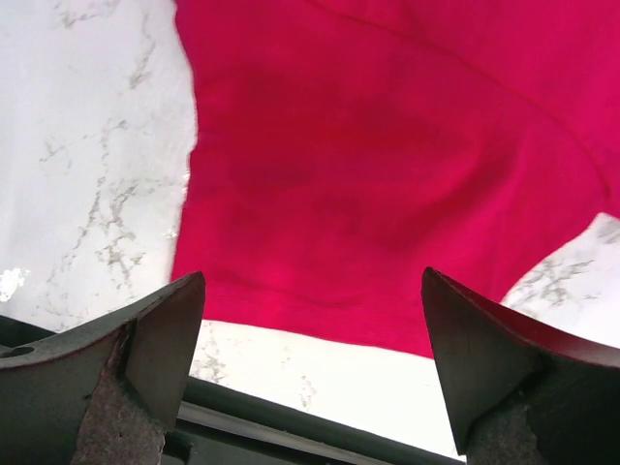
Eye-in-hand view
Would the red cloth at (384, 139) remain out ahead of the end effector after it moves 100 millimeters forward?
no
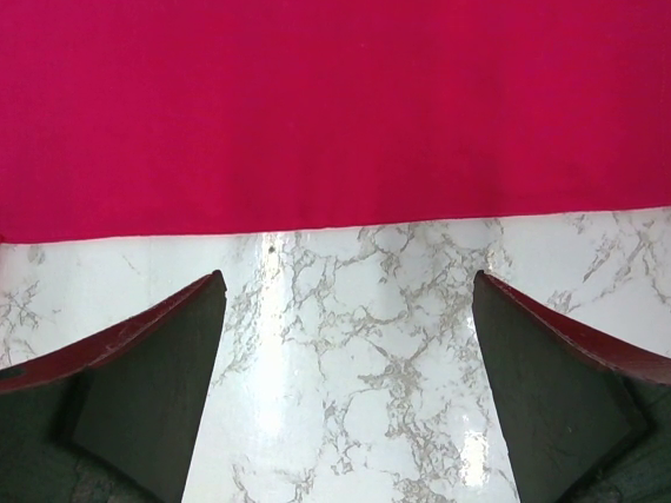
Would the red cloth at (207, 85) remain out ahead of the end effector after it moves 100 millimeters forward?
yes
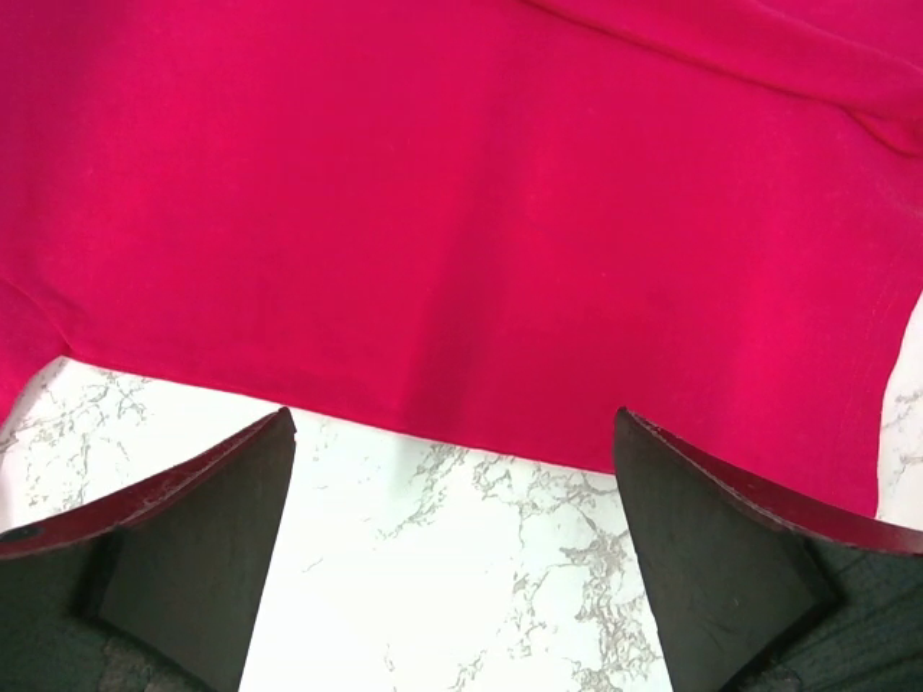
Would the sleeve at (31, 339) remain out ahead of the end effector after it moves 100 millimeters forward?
no
